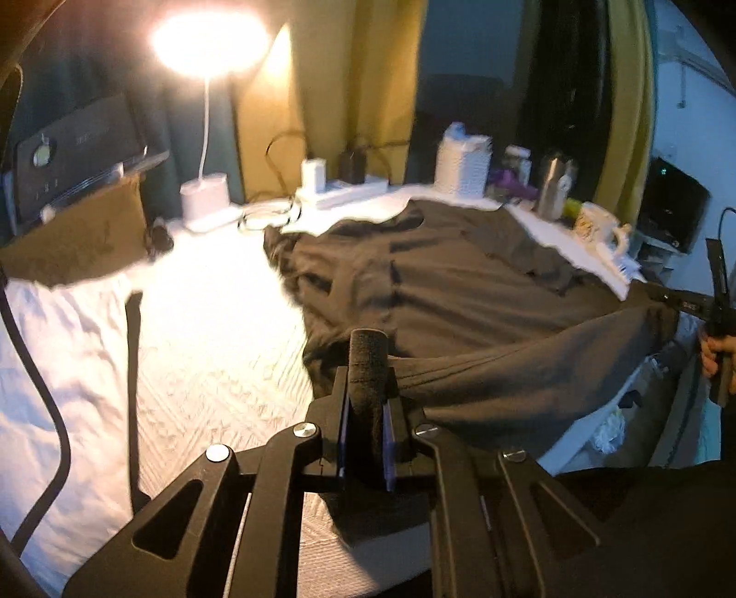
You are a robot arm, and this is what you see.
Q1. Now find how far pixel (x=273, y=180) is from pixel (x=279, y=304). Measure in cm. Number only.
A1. 32.8

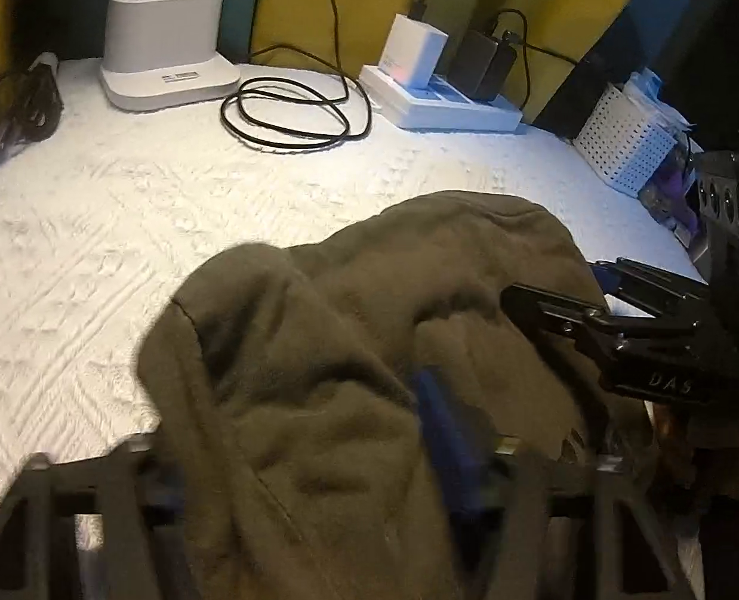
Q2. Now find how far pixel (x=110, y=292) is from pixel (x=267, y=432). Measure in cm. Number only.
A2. 8.4

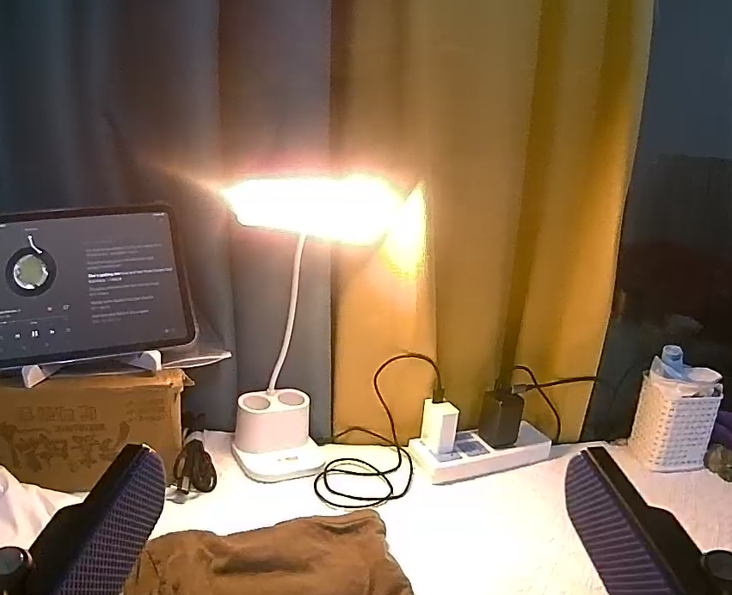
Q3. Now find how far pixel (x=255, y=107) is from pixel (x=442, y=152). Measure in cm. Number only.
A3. 20.4

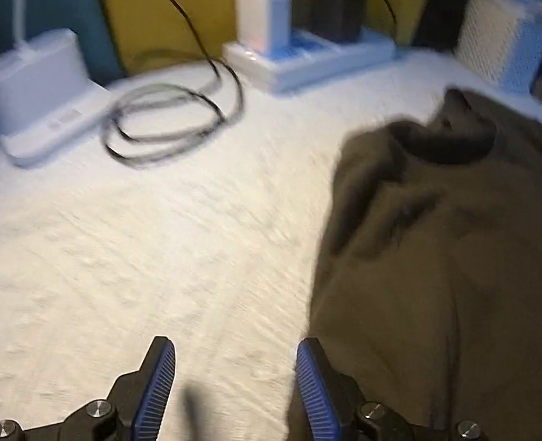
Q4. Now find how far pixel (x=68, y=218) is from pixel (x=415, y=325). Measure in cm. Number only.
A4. 19.7

